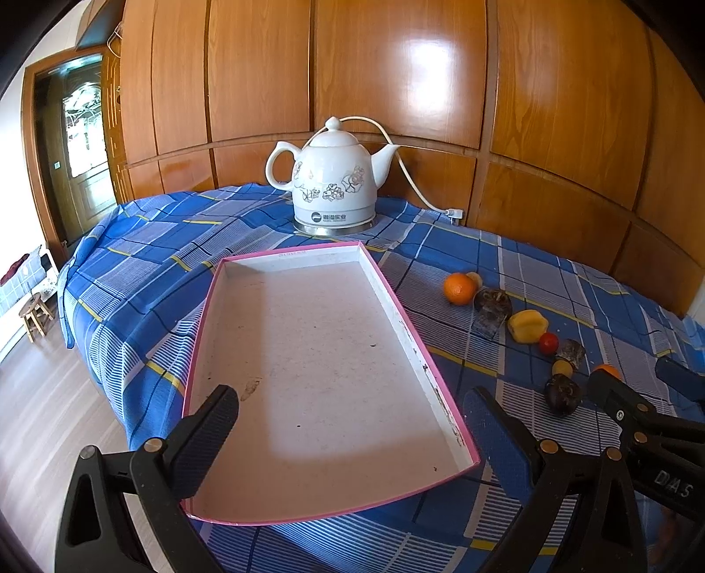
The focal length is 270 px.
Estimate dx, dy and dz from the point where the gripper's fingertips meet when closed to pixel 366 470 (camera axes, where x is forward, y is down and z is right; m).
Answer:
(0.028, 0.075, 0.011)

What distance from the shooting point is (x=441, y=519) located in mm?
130

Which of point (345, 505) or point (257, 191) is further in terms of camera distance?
point (257, 191)

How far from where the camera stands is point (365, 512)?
136 mm

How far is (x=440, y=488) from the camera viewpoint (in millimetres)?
147

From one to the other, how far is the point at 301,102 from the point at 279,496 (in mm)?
701

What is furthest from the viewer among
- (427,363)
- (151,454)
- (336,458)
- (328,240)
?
(328,240)

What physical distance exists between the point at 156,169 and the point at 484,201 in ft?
3.893

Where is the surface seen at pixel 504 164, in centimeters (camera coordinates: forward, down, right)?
(41.8, -28.3, 30.3)

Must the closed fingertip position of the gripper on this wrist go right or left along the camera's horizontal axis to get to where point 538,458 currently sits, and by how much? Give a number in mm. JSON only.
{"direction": "right", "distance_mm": 56}

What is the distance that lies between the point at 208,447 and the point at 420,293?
28.3cm

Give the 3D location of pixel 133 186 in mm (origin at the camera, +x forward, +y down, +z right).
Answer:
(929, -611, -1095)

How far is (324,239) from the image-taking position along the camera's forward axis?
1.379 feet

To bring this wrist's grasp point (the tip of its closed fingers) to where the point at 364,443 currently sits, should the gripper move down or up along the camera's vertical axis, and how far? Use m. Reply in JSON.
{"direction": "down", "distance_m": 0.061}

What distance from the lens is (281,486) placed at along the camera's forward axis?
0.147 meters

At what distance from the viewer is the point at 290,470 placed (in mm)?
156

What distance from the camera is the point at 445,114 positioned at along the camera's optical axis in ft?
1.331

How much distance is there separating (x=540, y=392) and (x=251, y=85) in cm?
84.4

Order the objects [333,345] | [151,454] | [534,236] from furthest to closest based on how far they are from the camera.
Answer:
[534,236] → [333,345] → [151,454]

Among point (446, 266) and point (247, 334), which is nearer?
point (247, 334)

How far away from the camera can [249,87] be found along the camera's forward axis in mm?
497

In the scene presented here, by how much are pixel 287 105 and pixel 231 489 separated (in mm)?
715

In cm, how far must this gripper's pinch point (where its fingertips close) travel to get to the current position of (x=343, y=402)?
8.1

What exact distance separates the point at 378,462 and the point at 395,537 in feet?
0.184

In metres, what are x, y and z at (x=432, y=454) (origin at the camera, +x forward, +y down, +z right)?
(0.166, 0.104, 0.058)

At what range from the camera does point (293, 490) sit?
0.146m

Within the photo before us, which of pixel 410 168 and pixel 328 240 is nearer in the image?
pixel 328 240
